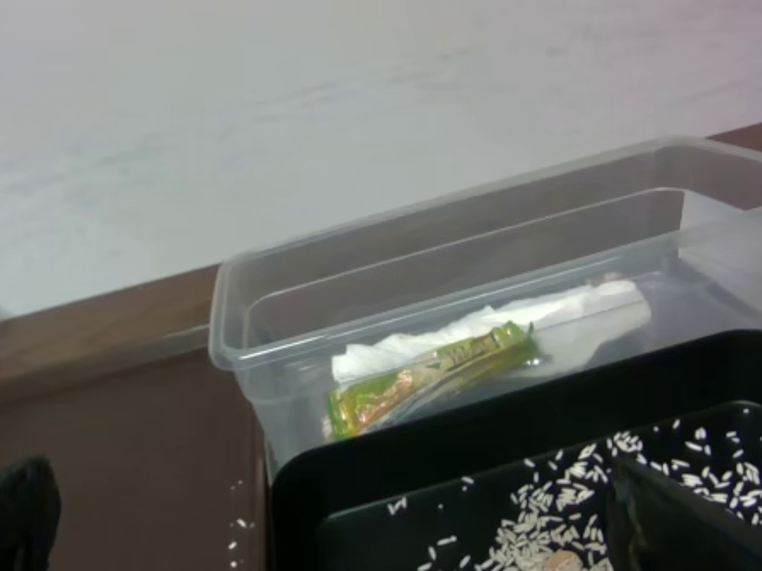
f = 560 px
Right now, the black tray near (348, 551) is 201 millimeters from the gripper tips.
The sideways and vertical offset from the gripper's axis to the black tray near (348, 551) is 12 millimeters to the right and 155 millimeters down.
